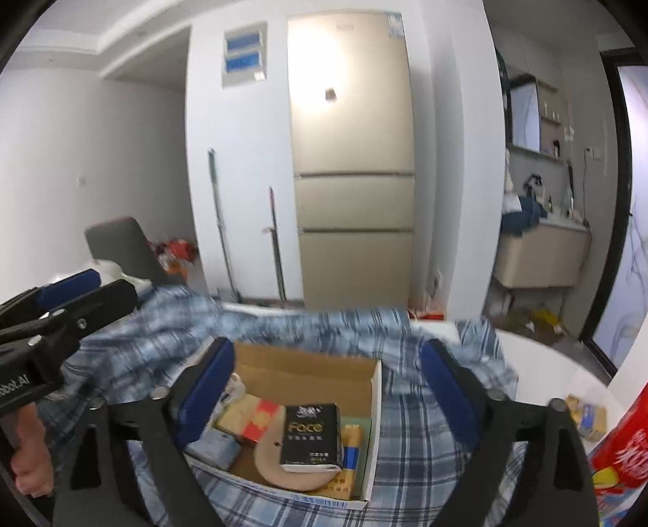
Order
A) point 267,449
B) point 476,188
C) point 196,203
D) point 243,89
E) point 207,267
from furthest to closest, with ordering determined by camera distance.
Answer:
point 207,267 > point 196,203 > point 243,89 > point 476,188 > point 267,449

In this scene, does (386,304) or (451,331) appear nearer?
(451,331)

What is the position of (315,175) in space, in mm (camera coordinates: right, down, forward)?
(-38, -373, 1032)

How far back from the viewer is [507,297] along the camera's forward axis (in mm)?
1539

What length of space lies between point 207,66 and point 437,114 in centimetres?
159.5

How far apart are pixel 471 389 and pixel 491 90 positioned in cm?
137.5

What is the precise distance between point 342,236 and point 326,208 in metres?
0.141

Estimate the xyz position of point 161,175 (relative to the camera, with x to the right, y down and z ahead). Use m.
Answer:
(-2.061, -1.126, 2.607)

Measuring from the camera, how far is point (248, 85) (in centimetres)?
131.5

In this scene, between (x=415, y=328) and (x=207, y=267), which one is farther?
(x=207, y=267)

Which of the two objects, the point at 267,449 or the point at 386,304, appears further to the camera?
the point at 386,304

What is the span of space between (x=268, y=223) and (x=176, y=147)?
2376mm

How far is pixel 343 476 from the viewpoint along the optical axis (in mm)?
165

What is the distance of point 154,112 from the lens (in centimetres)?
226.6

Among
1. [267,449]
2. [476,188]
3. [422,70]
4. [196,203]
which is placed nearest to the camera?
[267,449]

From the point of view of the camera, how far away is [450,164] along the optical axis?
115.6 cm

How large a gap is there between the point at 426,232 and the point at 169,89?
3630 mm

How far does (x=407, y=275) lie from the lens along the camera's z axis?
1.139 meters

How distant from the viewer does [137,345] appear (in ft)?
1.084

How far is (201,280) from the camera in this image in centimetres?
231.3

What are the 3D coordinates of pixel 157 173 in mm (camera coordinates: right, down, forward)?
(-2078, -1139, 2549)

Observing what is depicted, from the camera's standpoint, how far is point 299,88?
0.890 metres

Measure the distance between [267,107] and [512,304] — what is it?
2260mm
